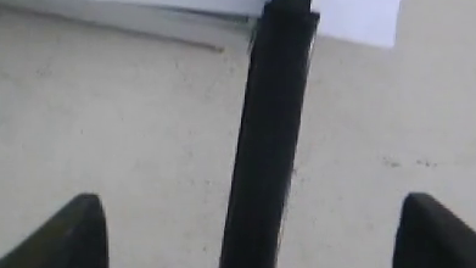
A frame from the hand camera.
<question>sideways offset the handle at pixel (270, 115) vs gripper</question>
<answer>0.006 metres to the right</answer>
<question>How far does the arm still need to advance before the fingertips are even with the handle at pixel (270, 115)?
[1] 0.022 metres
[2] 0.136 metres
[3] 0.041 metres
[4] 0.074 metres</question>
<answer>[4]</answer>
